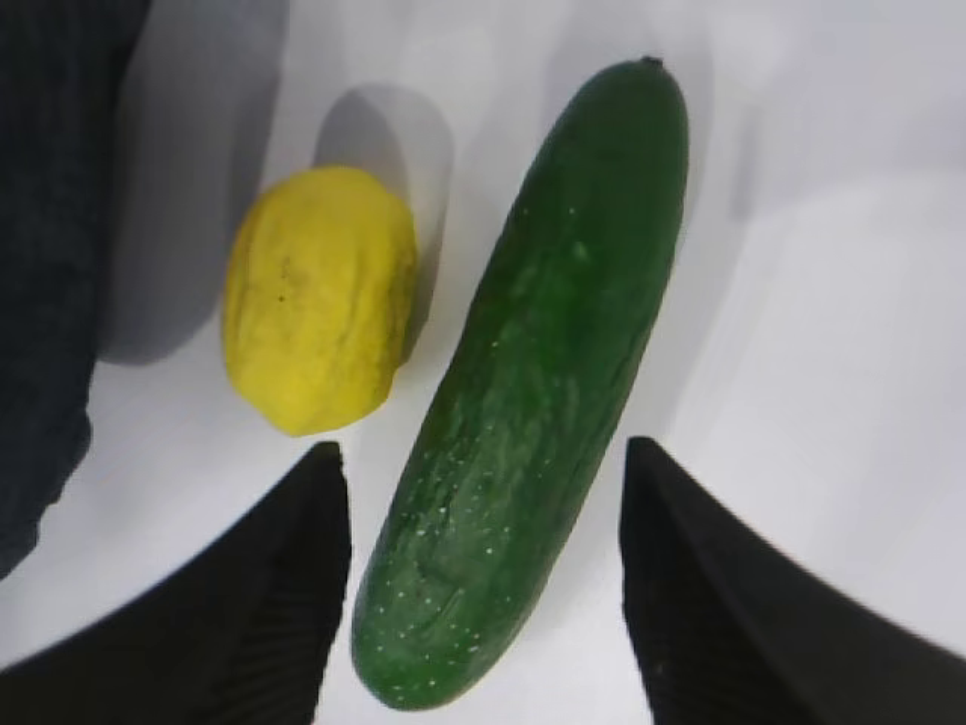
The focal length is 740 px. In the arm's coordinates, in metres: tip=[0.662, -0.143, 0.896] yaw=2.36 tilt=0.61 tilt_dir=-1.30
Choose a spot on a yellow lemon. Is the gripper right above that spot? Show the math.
Yellow lemon: at (320, 295)
Spot straight below the gripper: (671, 376)
Gap right in the picture: about -0.079 m
Gap up in the picture: about 0.024 m
Picture right, in the arm's axes = (cos(yaw), sin(yaw)) = (cos(2.36), sin(2.36)) = (-0.710, 0.704)
Picture up, in the arm's axes = (-sin(yaw), cos(yaw)) = (-0.704, -0.710)
Move = gap right * picture right + gap up * picture up = -0.079 * (-0.710, 0.704) + 0.024 * (-0.704, -0.710) = (0.039, -0.073) m
Target = tip + move = (0.662, -0.143) + (0.039, -0.073) = (0.701, -0.216) m
Length of the move = sqrt(0.039^2 + (-0.073)^2) = 0.083 m
Lined up (within 0.02 m)? 0.083 >= 0.02, so no
